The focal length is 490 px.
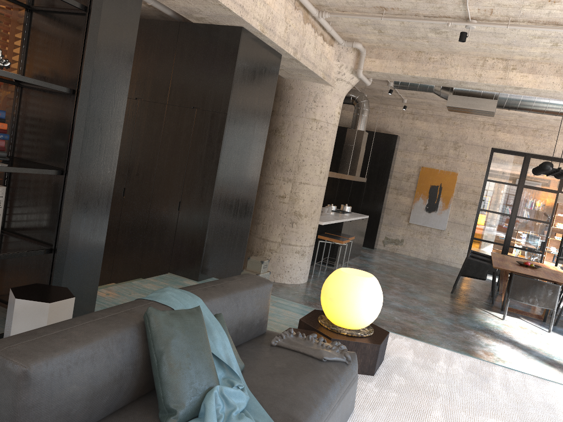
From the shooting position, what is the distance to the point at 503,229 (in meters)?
12.2

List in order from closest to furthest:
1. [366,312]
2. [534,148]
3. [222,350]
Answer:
[222,350], [366,312], [534,148]

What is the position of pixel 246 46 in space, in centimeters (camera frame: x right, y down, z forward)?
(-35, -164, 485)

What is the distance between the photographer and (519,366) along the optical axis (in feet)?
18.5

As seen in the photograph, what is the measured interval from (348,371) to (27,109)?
269 centimetres

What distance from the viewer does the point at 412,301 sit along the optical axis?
7798 mm

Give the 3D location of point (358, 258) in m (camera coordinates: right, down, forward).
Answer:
(1.73, 1.07, 10.94)

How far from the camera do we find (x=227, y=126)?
4859 mm

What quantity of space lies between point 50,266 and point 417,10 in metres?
4.36

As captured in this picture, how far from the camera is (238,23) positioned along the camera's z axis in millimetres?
4629

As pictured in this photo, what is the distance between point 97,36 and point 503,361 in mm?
5428

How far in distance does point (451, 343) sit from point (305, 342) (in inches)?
156

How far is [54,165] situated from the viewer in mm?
3229

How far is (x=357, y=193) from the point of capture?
12.9 metres

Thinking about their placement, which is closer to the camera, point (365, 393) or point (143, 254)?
point (365, 393)

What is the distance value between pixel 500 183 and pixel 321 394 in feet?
37.3

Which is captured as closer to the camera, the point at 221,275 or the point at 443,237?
the point at 221,275

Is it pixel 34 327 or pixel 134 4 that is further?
pixel 134 4

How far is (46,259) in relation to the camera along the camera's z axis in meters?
3.27

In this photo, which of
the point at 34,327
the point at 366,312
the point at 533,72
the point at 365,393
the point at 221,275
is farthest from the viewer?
the point at 533,72

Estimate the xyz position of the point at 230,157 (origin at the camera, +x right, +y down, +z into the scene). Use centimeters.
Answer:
(-53, -55, 503)

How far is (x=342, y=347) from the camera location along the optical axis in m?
2.77

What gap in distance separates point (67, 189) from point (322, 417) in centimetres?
210
